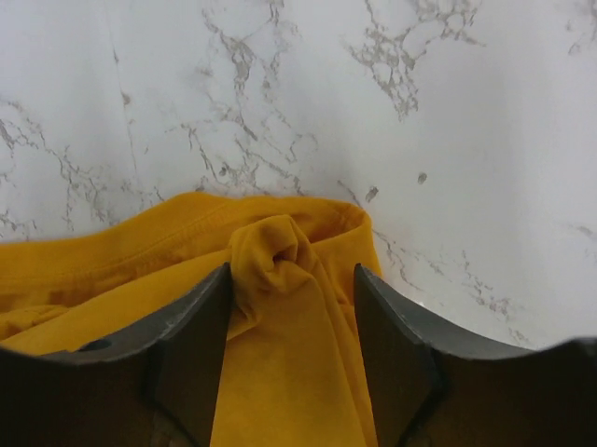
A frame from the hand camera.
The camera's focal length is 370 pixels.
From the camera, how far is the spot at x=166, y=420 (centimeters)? ~7.5 cm.
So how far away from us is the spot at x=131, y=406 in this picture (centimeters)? ~6.0 cm.
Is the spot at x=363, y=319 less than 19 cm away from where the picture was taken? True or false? True.
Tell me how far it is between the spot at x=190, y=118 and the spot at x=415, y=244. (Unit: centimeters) ~14.0 cm.
